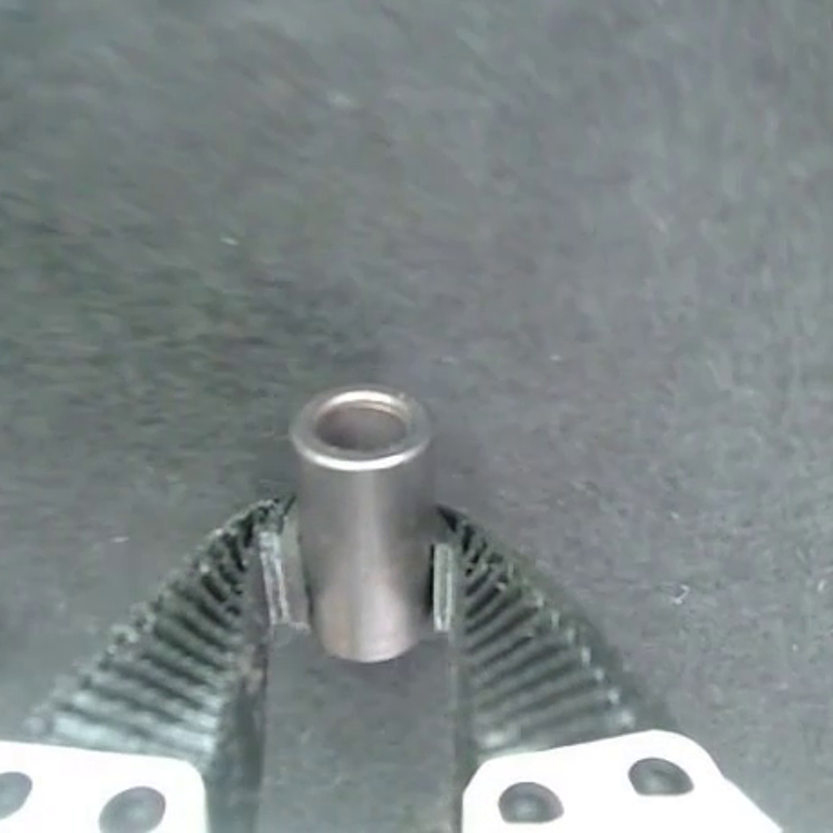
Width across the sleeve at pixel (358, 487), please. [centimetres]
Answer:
1.9 centimetres
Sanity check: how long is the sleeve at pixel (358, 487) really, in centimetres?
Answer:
4.0 centimetres
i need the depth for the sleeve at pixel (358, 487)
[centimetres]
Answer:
10.4 centimetres
